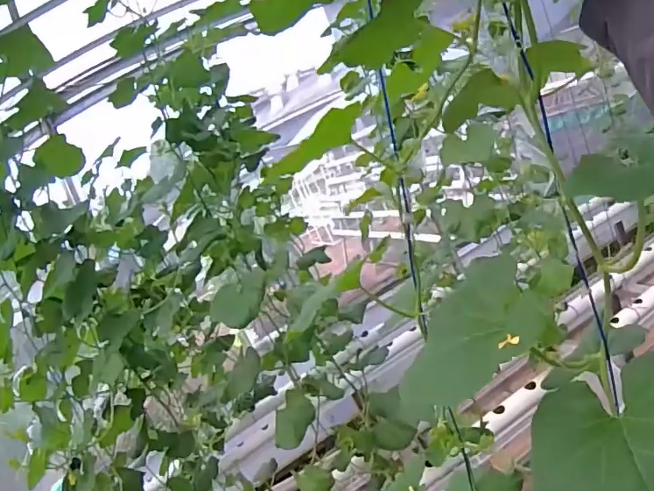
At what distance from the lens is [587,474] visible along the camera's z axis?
12.30 inches

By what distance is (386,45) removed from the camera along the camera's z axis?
44.1cm

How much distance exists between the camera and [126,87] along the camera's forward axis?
3.972 ft

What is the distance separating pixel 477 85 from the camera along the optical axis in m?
0.459
